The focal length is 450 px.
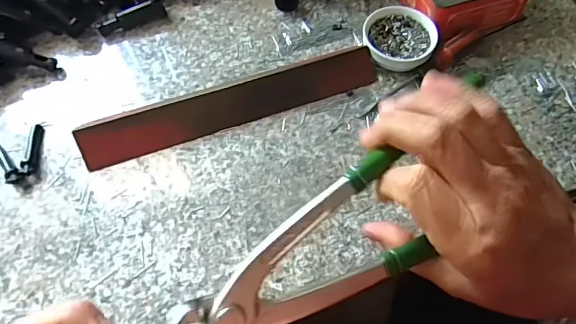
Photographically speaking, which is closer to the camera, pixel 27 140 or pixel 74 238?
pixel 74 238

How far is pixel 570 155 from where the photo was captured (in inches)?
14.82

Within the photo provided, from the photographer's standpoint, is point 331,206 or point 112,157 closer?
point 331,206

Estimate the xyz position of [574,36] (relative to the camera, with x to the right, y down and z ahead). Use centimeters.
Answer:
(31.3, -13.7, 44.5)

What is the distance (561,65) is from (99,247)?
0.457 metres

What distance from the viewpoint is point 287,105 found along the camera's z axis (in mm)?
415

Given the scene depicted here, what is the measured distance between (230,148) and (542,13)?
37.7 centimetres

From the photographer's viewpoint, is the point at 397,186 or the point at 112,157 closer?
the point at 397,186

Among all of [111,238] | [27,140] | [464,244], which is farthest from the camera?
[27,140]

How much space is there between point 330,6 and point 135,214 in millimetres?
288

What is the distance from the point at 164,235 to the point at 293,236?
7.33 inches

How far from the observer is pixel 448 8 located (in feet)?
1.356

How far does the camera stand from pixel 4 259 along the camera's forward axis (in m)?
0.368

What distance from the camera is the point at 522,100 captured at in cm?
40.9

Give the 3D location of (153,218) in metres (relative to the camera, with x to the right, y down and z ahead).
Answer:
(-0.103, 0.043, 0.374)

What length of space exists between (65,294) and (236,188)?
0.138 metres

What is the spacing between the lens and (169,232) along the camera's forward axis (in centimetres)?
36.7

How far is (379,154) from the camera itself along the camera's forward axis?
0.706 feet

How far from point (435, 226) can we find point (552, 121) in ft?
0.917

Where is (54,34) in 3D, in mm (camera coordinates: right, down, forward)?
(-230, -129, 477)

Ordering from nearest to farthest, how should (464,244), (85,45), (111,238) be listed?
(464,244) < (111,238) < (85,45)

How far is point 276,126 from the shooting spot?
40.9 cm

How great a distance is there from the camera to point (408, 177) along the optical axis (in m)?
0.199
